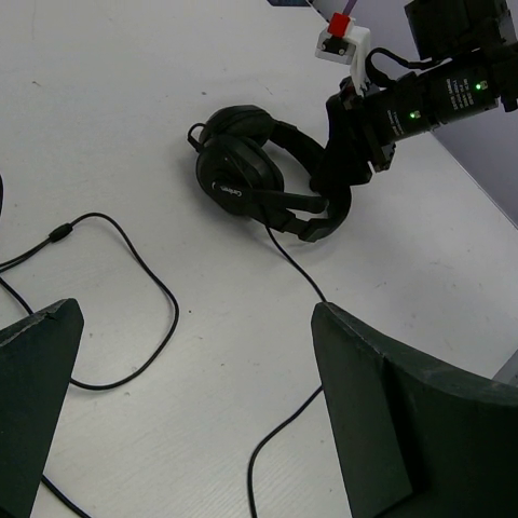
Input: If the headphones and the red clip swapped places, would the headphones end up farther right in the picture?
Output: yes
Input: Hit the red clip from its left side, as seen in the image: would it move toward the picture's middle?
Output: no
